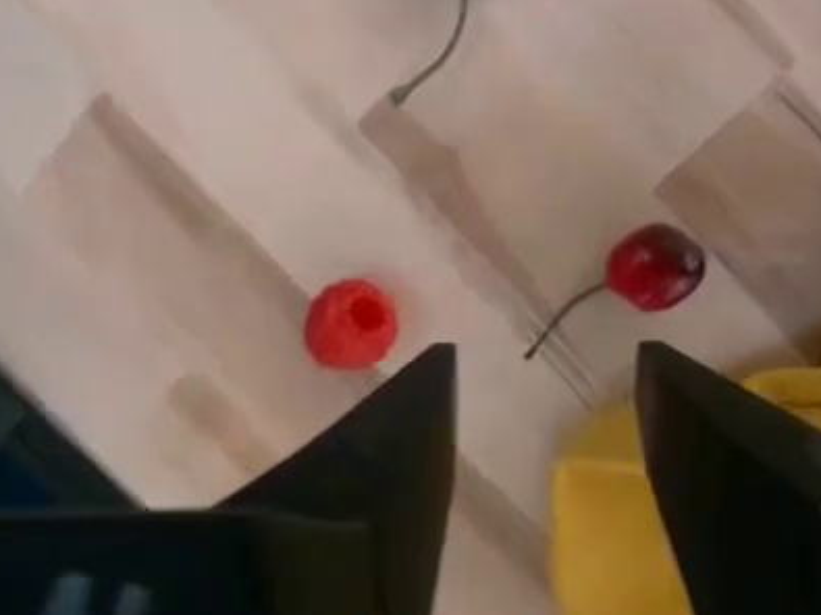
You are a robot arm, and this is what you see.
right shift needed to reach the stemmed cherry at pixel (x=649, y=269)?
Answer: Yes
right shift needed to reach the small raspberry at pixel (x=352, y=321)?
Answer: No
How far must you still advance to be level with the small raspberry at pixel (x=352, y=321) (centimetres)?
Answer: Roughly 5.5 centimetres.
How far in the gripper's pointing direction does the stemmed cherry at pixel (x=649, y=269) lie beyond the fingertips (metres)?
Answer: It's 0.046 metres.
